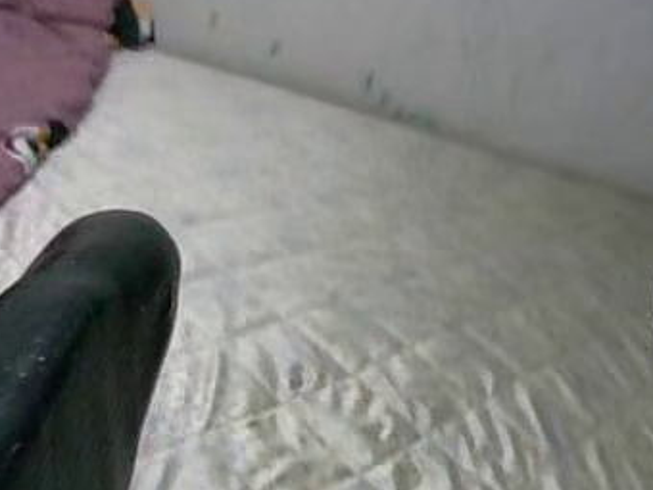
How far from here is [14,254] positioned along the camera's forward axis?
2.553ft

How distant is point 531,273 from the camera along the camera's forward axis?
1093mm

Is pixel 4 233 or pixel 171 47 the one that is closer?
pixel 4 233

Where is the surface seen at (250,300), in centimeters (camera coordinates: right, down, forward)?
(-7.9, 5.8, 83.0)

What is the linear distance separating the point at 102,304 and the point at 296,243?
88.7 centimetres

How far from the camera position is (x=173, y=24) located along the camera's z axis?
1.413 m

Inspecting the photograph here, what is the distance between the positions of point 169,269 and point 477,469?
65.6 centimetres

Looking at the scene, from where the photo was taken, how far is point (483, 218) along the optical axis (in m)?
1.212

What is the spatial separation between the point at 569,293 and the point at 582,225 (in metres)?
0.282

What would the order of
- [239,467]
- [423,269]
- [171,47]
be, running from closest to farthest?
[239,467]
[423,269]
[171,47]

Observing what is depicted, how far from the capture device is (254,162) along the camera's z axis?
112.7 cm

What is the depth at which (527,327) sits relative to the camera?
0.953 meters

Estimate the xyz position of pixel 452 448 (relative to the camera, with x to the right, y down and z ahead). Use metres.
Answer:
(0.117, 0.188, 0.722)

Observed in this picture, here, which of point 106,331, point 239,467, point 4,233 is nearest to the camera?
point 106,331

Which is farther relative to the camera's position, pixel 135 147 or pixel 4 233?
pixel 135 147

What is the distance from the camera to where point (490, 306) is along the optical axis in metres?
0.973

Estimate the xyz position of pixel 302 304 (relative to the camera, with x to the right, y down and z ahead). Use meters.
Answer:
(-0.025, 0.063, 0.851)

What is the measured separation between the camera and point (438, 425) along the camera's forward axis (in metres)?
0.743

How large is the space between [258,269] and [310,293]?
0.064m

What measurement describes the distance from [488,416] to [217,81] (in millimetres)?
822

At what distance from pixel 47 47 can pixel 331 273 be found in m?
0.578

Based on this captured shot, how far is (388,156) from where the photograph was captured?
1310 mm
